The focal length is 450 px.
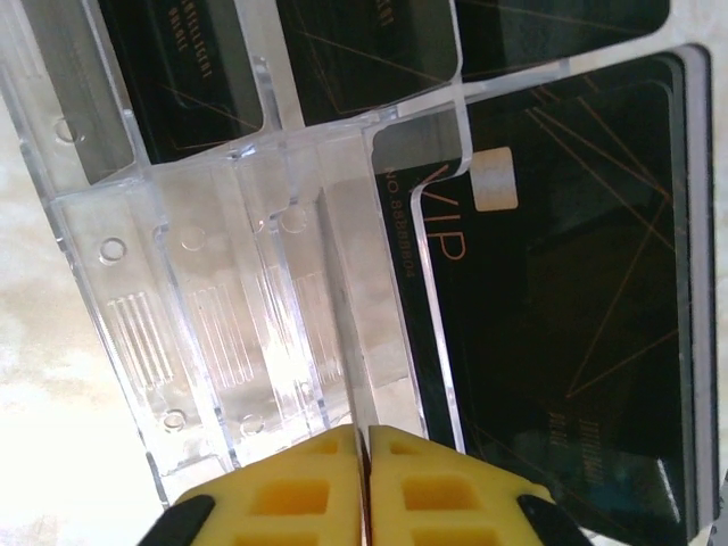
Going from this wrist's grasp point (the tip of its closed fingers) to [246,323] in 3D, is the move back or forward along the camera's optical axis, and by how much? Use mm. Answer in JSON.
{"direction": "forward", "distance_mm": 67}

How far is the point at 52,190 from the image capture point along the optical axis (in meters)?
0.131

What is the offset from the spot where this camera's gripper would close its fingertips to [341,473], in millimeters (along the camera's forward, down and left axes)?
(-23, -4, 4)

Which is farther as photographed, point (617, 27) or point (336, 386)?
point (336, 386)

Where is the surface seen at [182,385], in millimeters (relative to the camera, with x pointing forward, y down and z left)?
(155, 37, 63)

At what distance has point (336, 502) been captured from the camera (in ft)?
0.207

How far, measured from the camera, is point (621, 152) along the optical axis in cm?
7.0

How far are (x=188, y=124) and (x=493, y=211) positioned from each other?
0.068m

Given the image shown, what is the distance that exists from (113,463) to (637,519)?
6.03 inches

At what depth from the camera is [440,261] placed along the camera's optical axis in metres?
0.093

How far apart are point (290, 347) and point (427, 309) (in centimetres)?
8.3

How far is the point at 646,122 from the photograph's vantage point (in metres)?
0.067

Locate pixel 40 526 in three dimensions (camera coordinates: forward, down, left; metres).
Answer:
(0.145, 0.081, 0.106)

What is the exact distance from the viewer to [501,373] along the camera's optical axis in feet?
0.306

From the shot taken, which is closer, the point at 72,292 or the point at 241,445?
the point at 72,292

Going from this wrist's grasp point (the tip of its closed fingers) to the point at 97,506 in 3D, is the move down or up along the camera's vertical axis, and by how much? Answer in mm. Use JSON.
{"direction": "down", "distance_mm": 43}

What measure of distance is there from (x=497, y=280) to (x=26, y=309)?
0.448ft

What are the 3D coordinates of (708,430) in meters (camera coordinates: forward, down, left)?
(0.076, 0.026, -0.059)

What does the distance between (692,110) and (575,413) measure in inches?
2.19

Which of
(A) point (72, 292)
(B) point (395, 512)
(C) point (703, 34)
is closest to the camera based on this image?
(B) point (395, 512)

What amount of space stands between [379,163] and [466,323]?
38 mm

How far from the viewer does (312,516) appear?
0.060 metres

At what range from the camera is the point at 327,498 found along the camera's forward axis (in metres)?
0.065

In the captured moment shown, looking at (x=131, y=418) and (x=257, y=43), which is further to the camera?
(x=131, y=418)

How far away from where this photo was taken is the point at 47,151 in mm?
129

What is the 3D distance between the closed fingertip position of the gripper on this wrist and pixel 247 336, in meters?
0.081

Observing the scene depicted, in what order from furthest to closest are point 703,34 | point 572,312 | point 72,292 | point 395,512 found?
1. point 703,34
2. point 72,292
3. point 572,312
4. point 395,512
